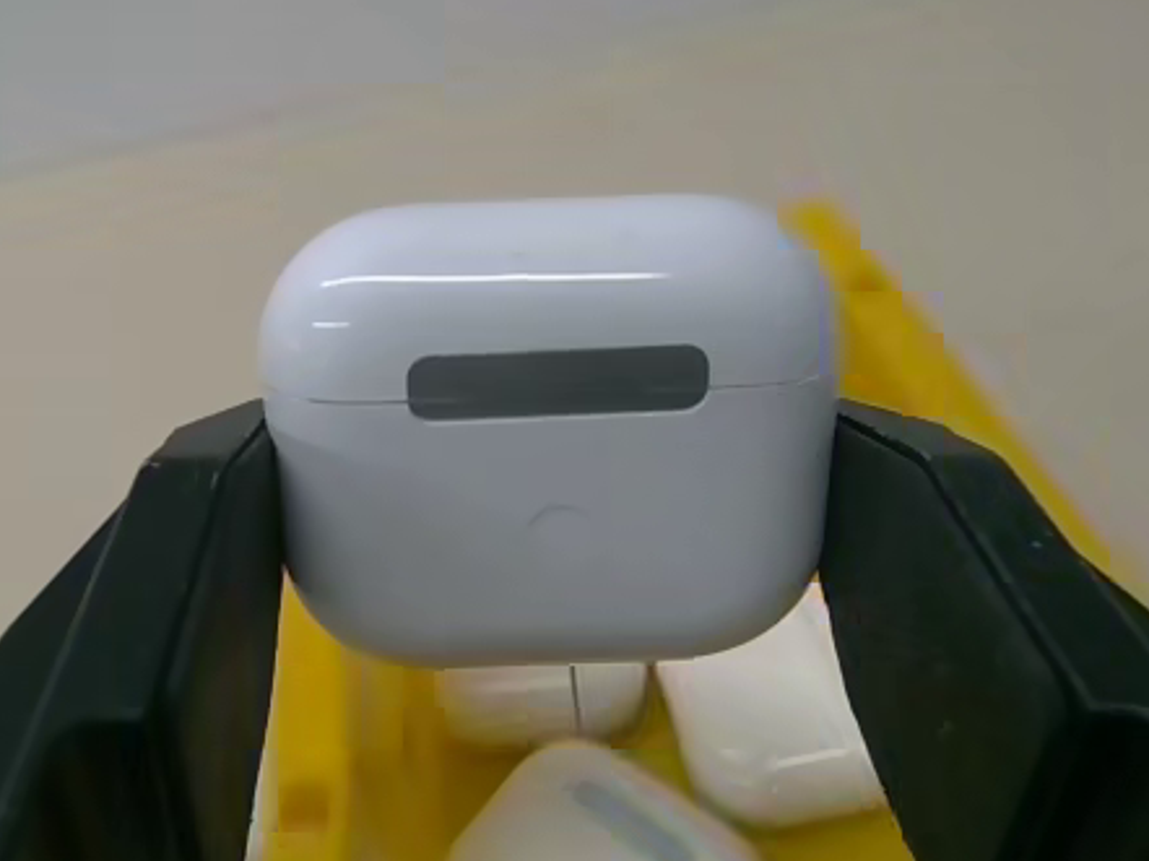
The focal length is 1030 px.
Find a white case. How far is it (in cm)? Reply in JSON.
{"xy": [549, 414], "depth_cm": 8.2}
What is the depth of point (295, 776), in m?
0.129
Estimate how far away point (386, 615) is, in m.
0.089
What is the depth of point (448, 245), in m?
0.083
